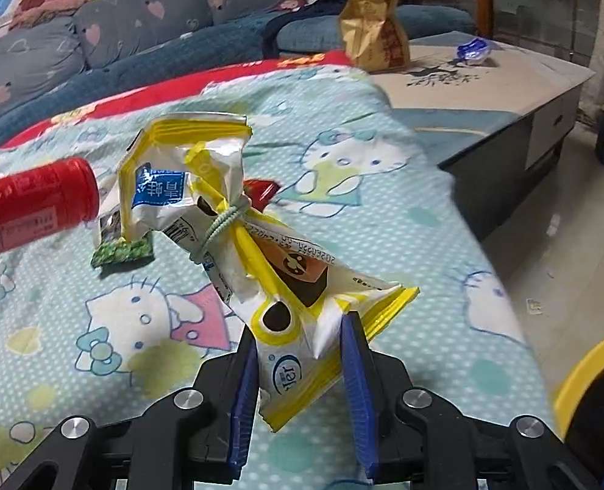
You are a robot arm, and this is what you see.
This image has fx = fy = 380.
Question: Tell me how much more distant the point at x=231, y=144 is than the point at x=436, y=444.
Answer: 0.048 m

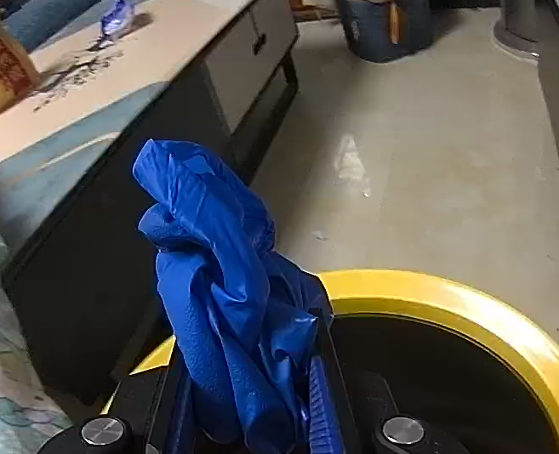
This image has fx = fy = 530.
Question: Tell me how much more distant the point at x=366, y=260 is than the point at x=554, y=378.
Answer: 0.804 m

